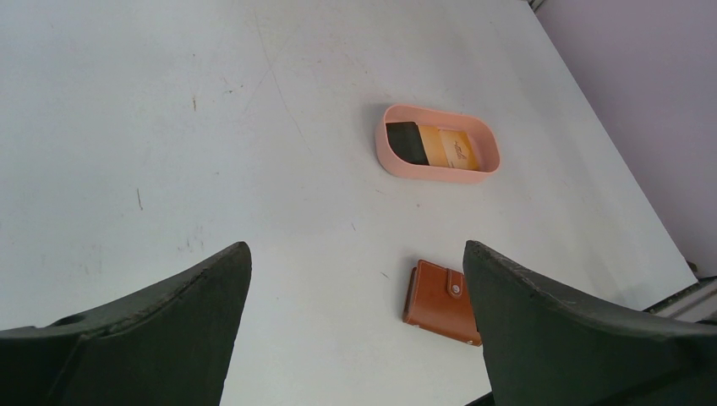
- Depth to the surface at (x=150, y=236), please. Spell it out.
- Thirty-seven centimetres.
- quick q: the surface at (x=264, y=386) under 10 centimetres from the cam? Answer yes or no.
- No.
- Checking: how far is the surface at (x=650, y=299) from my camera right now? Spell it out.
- Sixty centimetres.
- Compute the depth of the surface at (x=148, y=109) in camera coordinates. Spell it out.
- Forty-two centimetres.
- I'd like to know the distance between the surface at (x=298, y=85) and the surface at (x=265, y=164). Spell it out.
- Fourteen centimetres.
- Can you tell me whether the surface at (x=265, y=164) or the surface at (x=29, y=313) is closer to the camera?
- The surface at (x=29, y=313).
